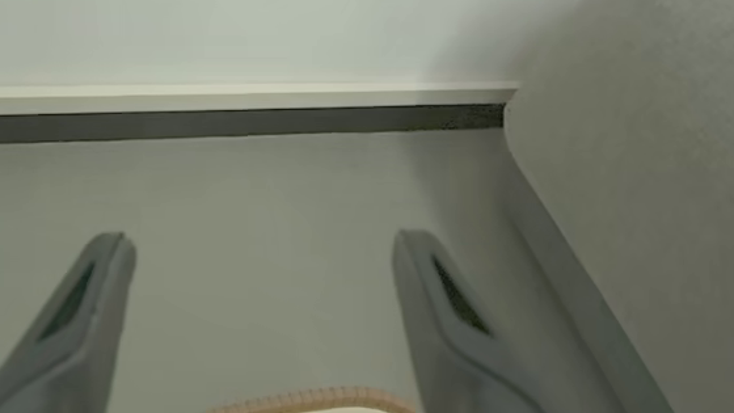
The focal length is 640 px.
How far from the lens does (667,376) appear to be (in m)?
0.52

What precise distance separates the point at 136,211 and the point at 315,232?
182 millimetres

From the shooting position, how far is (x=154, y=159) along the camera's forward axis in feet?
2.14

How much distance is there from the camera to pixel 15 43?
52.5 centimetres

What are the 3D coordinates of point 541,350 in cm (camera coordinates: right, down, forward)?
(16.2, 13.6, 64.7)

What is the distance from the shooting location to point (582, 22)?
58.2 centimetres

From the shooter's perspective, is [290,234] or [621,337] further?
[290,234]

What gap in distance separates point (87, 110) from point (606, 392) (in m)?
0.56

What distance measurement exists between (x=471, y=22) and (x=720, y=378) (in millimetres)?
412

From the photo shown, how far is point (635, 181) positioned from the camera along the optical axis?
530 mm

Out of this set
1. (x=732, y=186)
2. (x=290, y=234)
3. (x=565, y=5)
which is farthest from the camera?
(x=565, y=5)

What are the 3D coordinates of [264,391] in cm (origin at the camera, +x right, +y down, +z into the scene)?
(-8.6, 15.4, 53.0)

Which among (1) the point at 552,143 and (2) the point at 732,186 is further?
(1) the point at 552,143

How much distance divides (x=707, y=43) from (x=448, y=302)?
1.554 ft

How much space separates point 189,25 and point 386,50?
22.0 centimetres

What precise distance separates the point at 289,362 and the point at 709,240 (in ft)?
1.08

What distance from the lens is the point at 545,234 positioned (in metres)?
0.64

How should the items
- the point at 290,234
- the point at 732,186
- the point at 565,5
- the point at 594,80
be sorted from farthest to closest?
the point at 565,5 → the point at 290,234 → the point at 594,80 → the point at 732,186

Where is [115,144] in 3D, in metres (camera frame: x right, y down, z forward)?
(-0.266, -0.067, 0.647)

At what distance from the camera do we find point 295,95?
0.69 metres

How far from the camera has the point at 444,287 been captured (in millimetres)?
97

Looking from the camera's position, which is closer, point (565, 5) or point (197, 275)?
point (197, 275)

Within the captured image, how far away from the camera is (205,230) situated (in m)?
0.62
